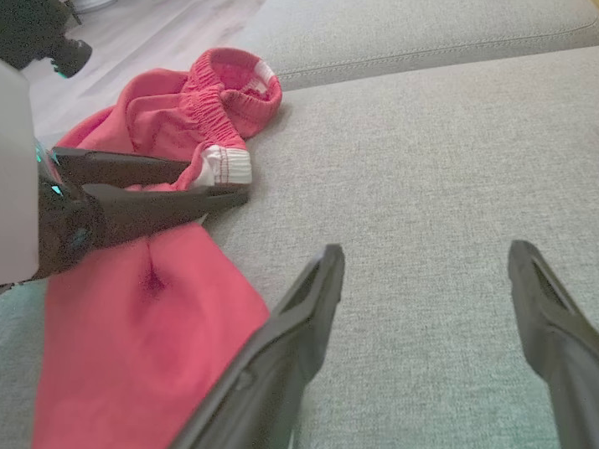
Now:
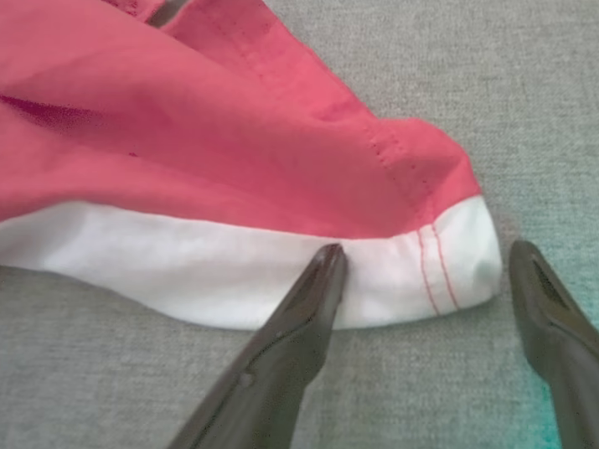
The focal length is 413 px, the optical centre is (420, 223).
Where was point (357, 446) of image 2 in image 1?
[330, 440]
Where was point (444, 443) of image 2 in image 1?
[381, 433]
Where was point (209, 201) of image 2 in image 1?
[242, 303]
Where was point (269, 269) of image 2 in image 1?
hidden
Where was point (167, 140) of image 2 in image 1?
[217, 268]
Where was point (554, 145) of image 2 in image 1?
[447, 259]
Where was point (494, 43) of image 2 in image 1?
[414, 200]
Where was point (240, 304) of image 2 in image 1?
hidden
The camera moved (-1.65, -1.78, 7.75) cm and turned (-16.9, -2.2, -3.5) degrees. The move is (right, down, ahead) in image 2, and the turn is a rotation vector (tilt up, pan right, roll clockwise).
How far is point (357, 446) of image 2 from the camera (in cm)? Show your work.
Same point in image 1: (330, 440)
Lens distortion: small
Corrected for the turn = (330, 440) rotated by (16.9, 2.2, 3.5) degrees = (346, 296)
Parallax in y = 296 − 446 = -150 px
Pixels from centre = 296 − 223 = 73 px
Depth = (focal length × move down − pixels from centre × move ahead) / parallax = (413 × (-1.78) − 73 × 7.75) / (-150) = (-735.14 − 565.75) / (-150) = -1300.89 / (-150) = 8.7 cm
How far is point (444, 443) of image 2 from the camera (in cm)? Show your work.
Same point in image 1: (381, 433)
Lens distortion: small
Corrected for the turn = (381, 433) rotated by (16.9, 2.2, 3.5) degrees = (392, 294)
Parallax in y = 294 − 443 = -149 px
Pixels from centre = 294 − 223 = 71 px
Depth = (focal length × move down − pixels from centre × move ahead) / parallax = (413 × (-1.78) − 71 × 7.75) / (-149) = (-735.14 − 550.25) / (-149) = -1285.39 / (-149) = 8.6 cm
